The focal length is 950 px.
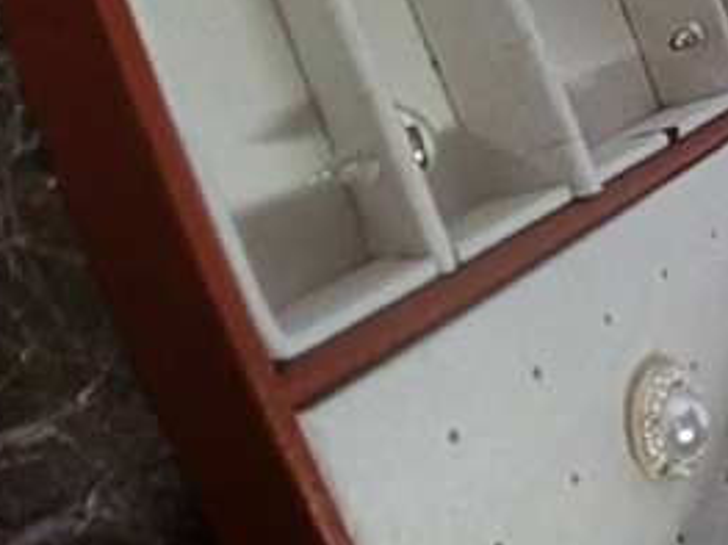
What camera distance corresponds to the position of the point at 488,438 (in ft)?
0.33

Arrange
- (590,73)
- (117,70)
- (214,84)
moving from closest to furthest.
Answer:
(117,70) < (214,84) < (590,73)

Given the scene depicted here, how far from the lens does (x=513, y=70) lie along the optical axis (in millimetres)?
115

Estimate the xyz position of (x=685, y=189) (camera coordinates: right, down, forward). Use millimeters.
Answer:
(45, -12, 128)

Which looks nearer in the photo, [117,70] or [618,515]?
[117,70]

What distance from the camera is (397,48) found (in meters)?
0.12

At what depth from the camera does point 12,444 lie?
9.2 centimetres

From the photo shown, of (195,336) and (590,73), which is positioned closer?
(195,336)

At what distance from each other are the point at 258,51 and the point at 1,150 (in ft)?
0.10

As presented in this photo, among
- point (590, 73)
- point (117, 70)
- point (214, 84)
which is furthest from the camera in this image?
point (590, 73)

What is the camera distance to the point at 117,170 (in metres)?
0.09

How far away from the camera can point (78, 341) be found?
0.10m

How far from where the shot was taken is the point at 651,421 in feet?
0.37

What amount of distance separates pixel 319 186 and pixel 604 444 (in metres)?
0.05

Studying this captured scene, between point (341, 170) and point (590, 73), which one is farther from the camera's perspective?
point (590, 73)

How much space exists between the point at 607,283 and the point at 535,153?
1.9 cm

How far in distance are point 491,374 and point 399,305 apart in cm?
1.3

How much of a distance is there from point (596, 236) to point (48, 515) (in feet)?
0.23

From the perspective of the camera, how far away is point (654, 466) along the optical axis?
0.11 m

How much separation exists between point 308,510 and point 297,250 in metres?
0.03

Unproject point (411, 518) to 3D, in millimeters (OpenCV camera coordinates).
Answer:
(4, 24, 92)

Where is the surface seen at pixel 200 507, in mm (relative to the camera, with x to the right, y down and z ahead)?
(-18, 25, 100)

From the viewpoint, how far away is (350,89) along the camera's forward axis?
0.10 metres
